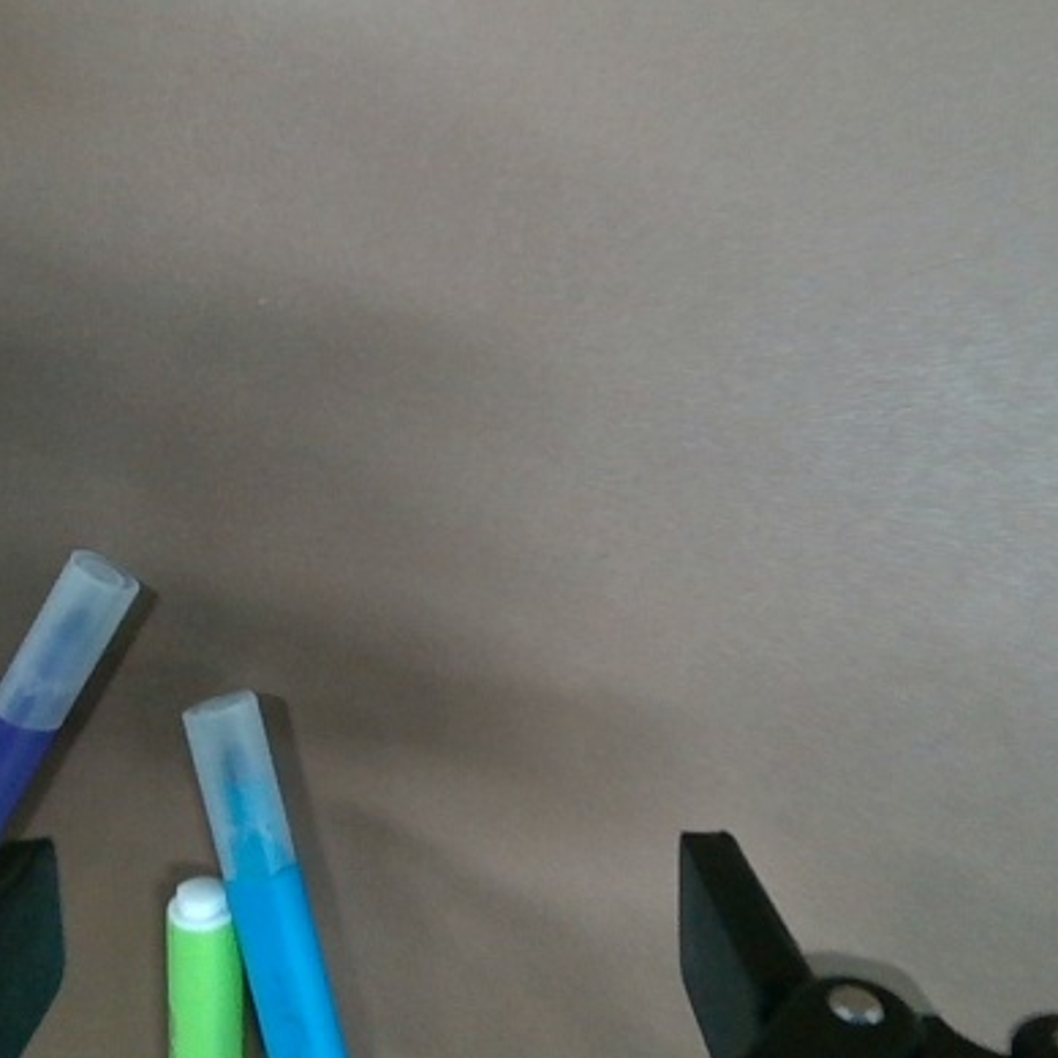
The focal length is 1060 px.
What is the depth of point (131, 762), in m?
0.221
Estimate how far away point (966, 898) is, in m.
0.202
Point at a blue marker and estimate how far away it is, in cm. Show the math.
Pixel: (224, 727)
Opposite edges: (235, 922), (309, 903)
Size in pixels = sqrt((309 - 235)^2 + (922 - 903)^2) = 76 px
Real size: about 1.5 cm
Distance = focal length * real size / size in pixels = 1060 * 1.5 / 76 = 20.9 cm
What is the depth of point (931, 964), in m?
0.204
